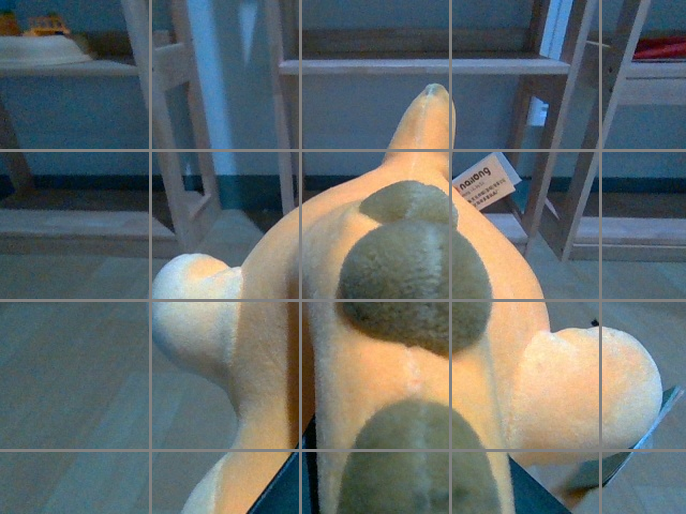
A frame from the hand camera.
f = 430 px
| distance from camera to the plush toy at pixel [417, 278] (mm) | 63 |
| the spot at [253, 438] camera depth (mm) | 120 |
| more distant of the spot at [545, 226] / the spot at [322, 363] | spot at [545, 226] |
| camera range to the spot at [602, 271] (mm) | 1032 |
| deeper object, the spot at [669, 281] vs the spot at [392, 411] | spot at [669, 281] |
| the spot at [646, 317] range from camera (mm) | 892 |
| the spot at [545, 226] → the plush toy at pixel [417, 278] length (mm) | 1281 |
